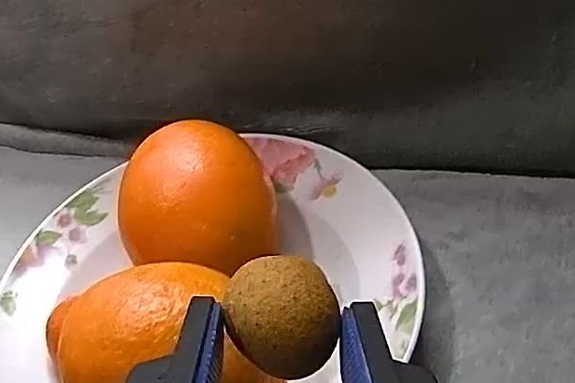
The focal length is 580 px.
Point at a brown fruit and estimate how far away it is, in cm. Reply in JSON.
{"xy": [281, 316], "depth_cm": 11.3}
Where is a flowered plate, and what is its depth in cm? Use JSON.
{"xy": [366, 227], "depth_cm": 22.5}
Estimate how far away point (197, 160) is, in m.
0.213
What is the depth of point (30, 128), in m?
0.384
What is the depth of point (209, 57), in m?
0.265
